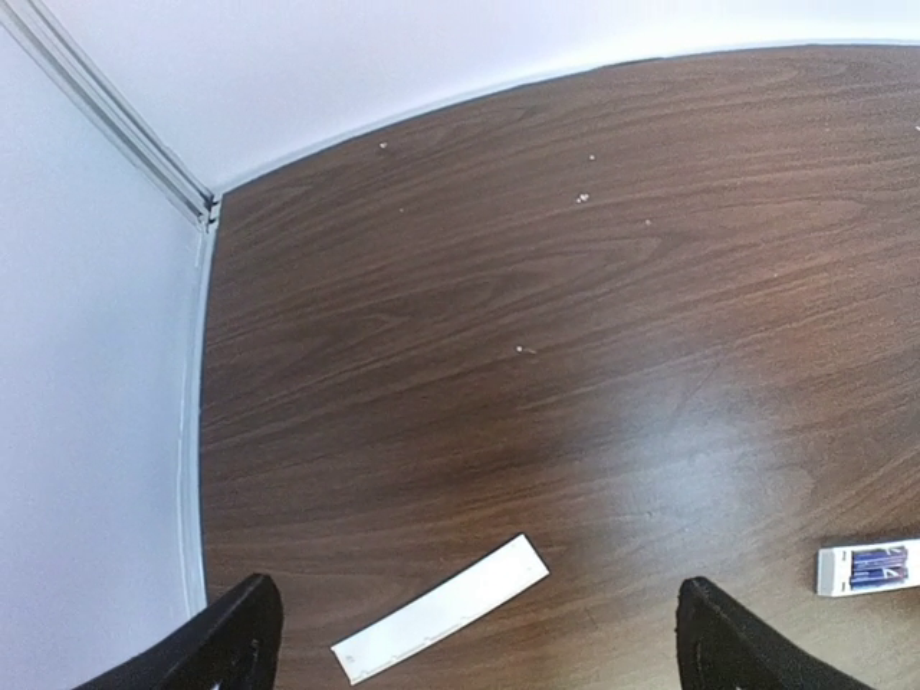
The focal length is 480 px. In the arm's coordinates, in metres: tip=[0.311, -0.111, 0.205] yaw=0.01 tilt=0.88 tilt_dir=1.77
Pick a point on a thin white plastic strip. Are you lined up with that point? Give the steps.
Thin white plastic strip: pixel (493, 581)
Going straight down, the gripper lands at: (548, 583)
Error right in the image ≈ -0.033 m
Error up in the image ≈ 0.002 m
Image right, in the arm's axes = (cos(yaw), sin(yaw)) = (cos(0.01), sin(0.01)) = (1.000, 0.010)
Image up, in the arm's axes = (-sin(yaw), cos(yaw)) = (-0.010, 1.000)
Move = error right × image right + error up × image up = -0.033 × (1.000, 0.010) + 0.002 × (-0.010, 1.000) = (-0.033, 0.002) m
Target = tip + move = (0.311, -0.111) + (-0.033, 0.002) = (0.278, -0.109) m
Distance to move = √((-0.033)² + 0.002²) = 0.033 m
Lined up (within 0.02 m)? 0.033 ≥ 0.02, so no
